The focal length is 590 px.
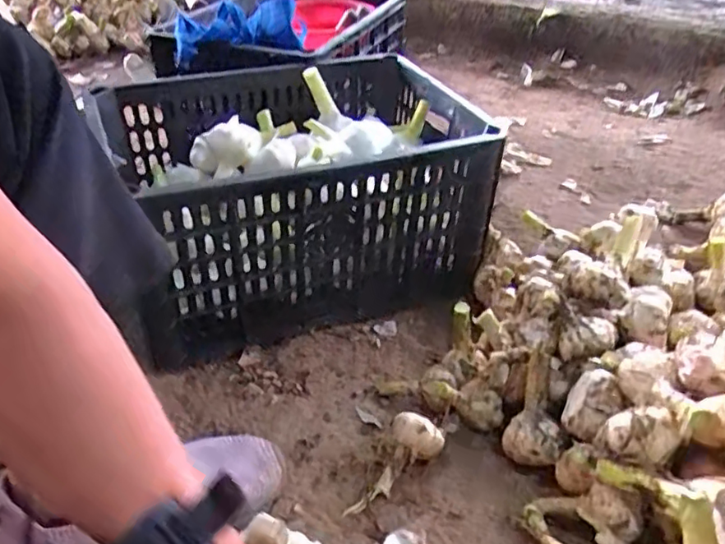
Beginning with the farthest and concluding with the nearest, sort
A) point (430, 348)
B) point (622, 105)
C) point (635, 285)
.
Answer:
point (622, 105) → point (430, 348) → point (635, 285)

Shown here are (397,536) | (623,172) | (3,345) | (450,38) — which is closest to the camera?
(3,345)

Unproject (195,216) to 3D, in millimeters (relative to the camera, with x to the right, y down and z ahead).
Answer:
(-162, -54, 571)

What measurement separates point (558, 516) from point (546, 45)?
36.30 inches

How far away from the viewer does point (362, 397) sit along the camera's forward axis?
2.087 ft

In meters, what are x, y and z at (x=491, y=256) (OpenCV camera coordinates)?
(0.173, -0.020, 0.792)

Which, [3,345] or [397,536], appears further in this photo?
[397,536]

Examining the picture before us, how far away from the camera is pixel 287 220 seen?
616 mm

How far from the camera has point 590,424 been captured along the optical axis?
0.51 metres

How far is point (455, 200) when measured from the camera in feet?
2.29

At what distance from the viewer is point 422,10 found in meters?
1.41

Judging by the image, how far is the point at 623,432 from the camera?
0.46 metres

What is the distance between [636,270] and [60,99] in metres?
0.58

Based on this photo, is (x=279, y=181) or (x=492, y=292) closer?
(x=279, y=181)

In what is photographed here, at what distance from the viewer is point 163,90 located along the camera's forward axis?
0.77 m

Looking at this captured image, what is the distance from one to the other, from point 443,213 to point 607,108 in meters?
0.59

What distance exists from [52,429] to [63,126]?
0.22m

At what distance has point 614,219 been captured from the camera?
756mm

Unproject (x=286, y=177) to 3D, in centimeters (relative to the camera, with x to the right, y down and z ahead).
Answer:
(-7.4, -9.2, 57.4)

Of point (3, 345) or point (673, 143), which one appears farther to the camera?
point (673, 143)

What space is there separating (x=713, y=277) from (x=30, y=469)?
0.70 m

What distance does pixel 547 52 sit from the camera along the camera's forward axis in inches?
45.07

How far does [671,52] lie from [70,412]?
111.7cm
